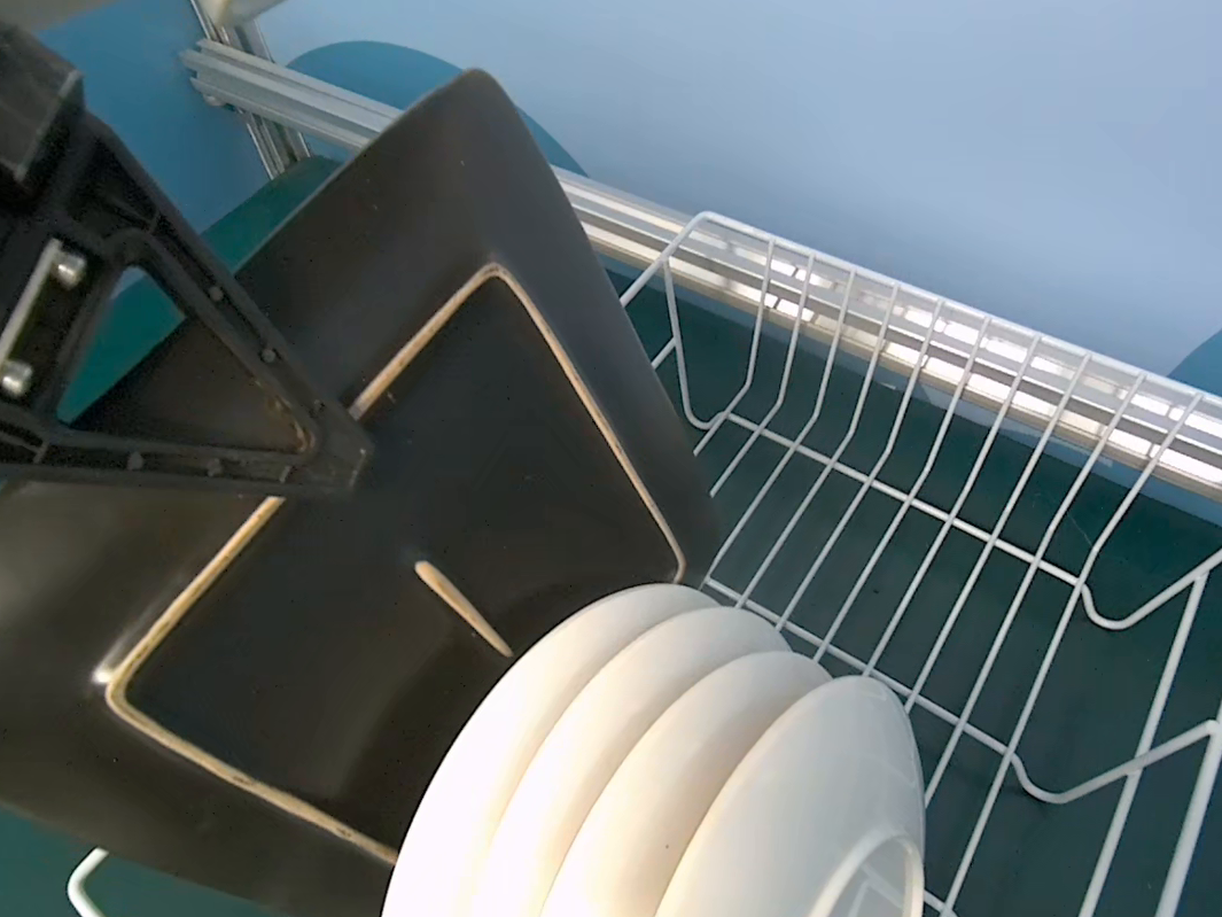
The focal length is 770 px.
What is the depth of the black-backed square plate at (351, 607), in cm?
19.4
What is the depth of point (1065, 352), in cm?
39.8
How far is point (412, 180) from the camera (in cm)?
18.4
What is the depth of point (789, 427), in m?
0.51
